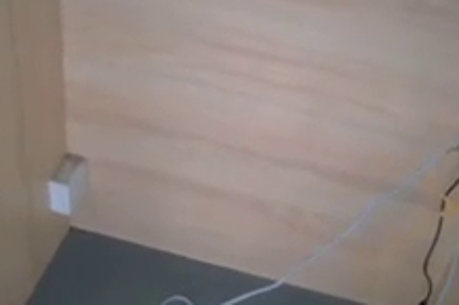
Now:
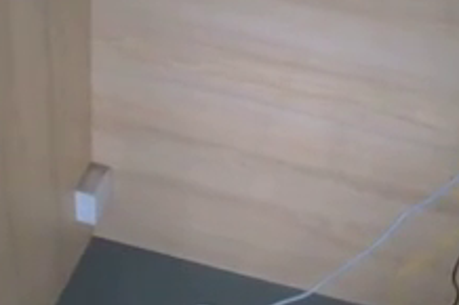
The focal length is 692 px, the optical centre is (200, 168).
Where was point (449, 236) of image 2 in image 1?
[421, 228]
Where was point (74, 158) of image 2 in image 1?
[48, 149]
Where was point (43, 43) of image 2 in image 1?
[5, 32]
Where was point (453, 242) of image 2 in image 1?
[426, 234]
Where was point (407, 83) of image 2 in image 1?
[374, 73]
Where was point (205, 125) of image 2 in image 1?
[176, 115]
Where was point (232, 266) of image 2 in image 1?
[208, 257]
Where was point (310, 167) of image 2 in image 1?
[281, 158]
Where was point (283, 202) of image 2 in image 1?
[255, 194]
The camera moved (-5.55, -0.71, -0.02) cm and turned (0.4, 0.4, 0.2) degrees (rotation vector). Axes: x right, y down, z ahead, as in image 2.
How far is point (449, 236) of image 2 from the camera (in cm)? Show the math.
In image 1: (421, 228)
Lens distortion: small
Without the rotation = (421, 228) rotated by (-0.4, -0.4, -0.2) degrees = (416, 232)
Disparity in x = 416 - 449 = -33 px
Pixels from centre = 416 - 200 = 216 px
Depth = (focal length * move right - pixels from centre * move ahead) / disparity = (692 * (-5.55) - 216 * (-0.02)) / (-33) = (-3840.6 - (-4.32)) / (-33) = -3836.28 / (-33) = 116.3 cm
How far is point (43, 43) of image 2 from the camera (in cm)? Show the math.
In image 1: (5, 32)
Lens distortion: small
Without the rotation = (5, 32) rotated by (-0.4, -0.4, -0.2) degrees = (0, 37)
Disparity in x = 0 - 43 = -43 px
Pixels from centre = 0 - 200 = -200 px
Depth = (focal length * move right - pixels from centre * move ahead) / disparity = (692 * (-5.55) - (-200) * (-0.02)) / (-43) = (-3840.6 - 4) / (-43) = -3844.6 / (-43) = 89.4 cm
